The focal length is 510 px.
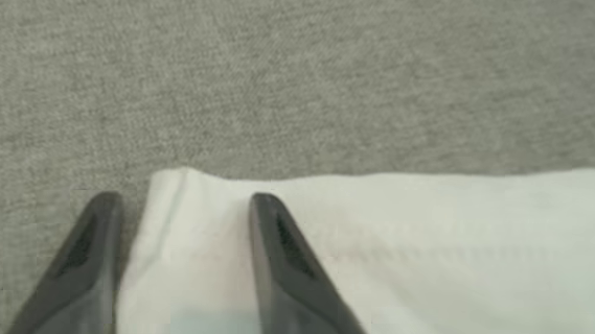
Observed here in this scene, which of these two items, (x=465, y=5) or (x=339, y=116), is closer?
(x=339, y=116)

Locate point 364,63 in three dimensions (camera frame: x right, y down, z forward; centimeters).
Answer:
(1.4, -2.3, 12.0)

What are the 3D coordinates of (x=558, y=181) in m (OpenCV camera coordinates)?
(0.052, 0.003, 0.119)

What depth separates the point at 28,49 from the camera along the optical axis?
0.348 ft

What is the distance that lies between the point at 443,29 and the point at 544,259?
0.178ft

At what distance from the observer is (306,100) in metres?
0.113

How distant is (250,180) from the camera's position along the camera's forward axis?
10.3 centimetres

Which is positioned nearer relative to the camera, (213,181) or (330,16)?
(213,181)

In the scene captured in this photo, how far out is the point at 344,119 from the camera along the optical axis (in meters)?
0.112

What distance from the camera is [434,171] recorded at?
11.3 cm

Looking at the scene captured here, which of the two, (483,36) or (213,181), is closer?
(213,181)

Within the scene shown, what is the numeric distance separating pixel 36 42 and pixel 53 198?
1.60 inches

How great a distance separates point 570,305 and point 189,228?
7.7 centimetres

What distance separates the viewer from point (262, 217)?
3.70 inches

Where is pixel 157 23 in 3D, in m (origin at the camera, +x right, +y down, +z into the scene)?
(-0.032, -0.034, 0.116)

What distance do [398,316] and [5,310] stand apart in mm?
74

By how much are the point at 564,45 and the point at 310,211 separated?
73 millimetres

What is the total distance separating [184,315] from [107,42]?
0.064 meters

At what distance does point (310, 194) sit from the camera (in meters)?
0.105

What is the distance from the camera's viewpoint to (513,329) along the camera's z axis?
10.9 cm

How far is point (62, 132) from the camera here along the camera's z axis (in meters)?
0.098
